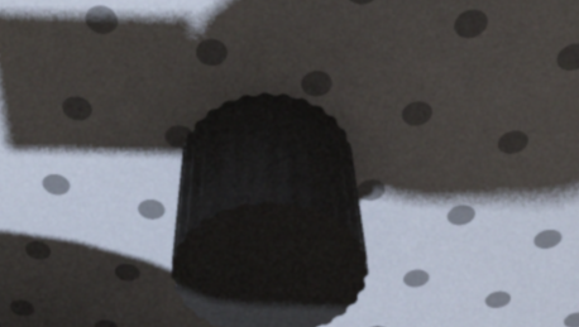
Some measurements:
Need depth of the cap at (268, 219) from the camera. Answer in a sentence.
=> Seen from the camera, the cap at (268, 219) lies at a depth of 14.6 centimetres.
I want to know how far the spot at pixel (1, 177) is from the camera. Answer in a sentence.
=> The camera depth at the spot at pixel (1, 177) is 18.0 centimetres.
Not the pixel distance, the real one: how far is the spot at pixel (1, 177) from the cap at (268, 219)? Answer in a sentence.
=> The direct distance between the spot at pixel (1, 177) and the cap at (268, 219) works out to 6.7 centimetres.
Along the viewing direction, how far away is the spot at pixel (475, 61)? Answer in a sentence.
=> The camera is separated from the spot at pixel (475, 61) by 16.6 centimetres.
Along the viewing direction, how far away is the spot at pixel (148, 140)? Answer in a sentence.
=> Along the camera's viewing axis, the spot at pixel (148, 140) is 17.5 centimetres out.
Range to the spot at pixel (196, 131)? Answer in a sentence.
=> Seen from the camera, the spot at pixel (196, 131) lies at a depth of 16.9 centimetres.
distance from camera to the spot at pixel (484, 142)? Answer in a sentence.
=> The estimated depth of the spot at pixel (484, 142) from the camera is 17.8 centimetres.
So is the spot at pixel (518, 46) further from the camera than 10 centimetres, would you say?
=> Yes.
